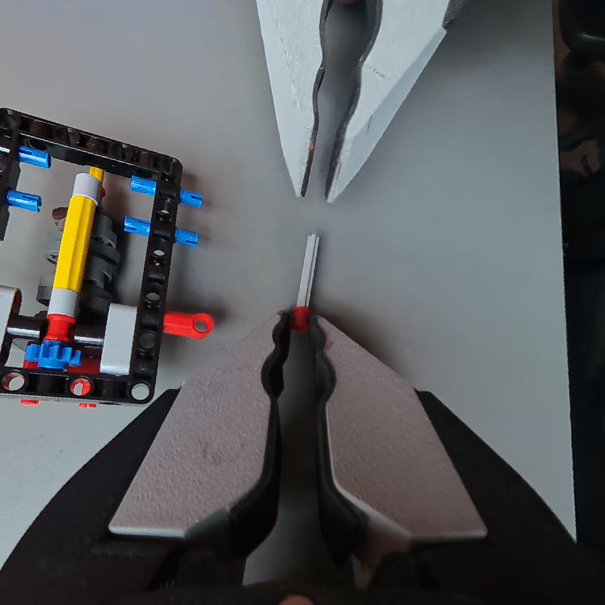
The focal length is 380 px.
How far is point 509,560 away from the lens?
2.18 inches

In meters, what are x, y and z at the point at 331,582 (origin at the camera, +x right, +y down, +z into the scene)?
(0.010, 0.099, 0.121)

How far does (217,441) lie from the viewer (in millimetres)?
78

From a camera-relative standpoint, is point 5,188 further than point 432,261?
No

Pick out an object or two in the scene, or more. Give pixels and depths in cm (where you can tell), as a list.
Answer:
- thin grey axle (309,267): 16.1 cm
- small red bush (299,315)

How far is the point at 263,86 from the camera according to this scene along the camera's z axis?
0.196m

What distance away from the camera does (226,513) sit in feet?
0.205

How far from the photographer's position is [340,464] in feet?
0.238

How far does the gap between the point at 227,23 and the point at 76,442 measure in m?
0.201

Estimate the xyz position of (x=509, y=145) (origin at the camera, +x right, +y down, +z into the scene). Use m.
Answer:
(0.108, -0.079, 0.214)

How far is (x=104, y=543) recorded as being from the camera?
57 mm

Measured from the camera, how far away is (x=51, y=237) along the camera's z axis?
0.129m

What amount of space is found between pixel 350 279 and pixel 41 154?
0.382ft

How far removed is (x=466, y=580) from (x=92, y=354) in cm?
11.8

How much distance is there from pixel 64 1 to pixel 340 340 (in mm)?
201

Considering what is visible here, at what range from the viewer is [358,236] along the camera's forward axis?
0.578 ft
